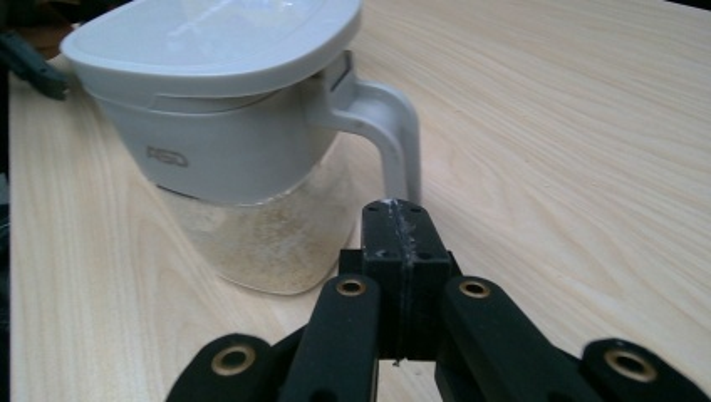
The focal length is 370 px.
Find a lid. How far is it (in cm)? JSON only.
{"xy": [140, 44], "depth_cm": 10.7}
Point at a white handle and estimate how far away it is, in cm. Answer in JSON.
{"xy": [351, 104], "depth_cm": 12.2}
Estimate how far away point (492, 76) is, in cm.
30.1
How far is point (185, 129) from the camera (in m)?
0.10
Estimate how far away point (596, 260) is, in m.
0.18
